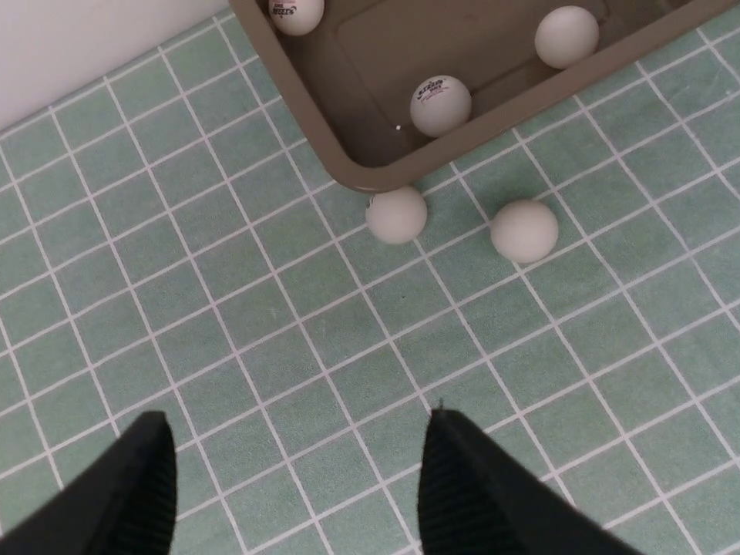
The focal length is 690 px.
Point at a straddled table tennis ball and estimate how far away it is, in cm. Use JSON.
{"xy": [523, 226], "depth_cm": 42.9}
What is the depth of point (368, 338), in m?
0.461
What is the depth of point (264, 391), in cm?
46.2
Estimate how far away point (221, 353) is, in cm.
47.3
